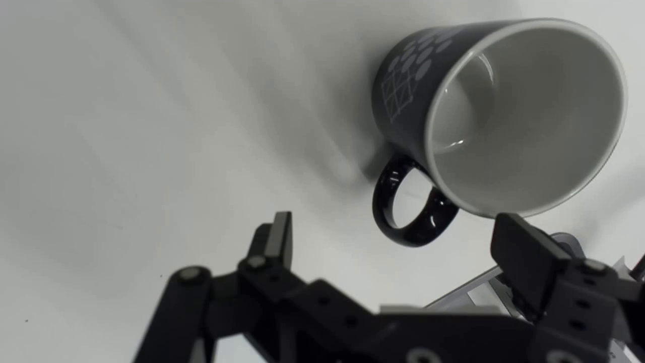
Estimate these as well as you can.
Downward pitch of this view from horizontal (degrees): 69°
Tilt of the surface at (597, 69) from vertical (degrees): 18°
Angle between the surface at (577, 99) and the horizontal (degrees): 75°
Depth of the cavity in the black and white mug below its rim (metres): 0.086m
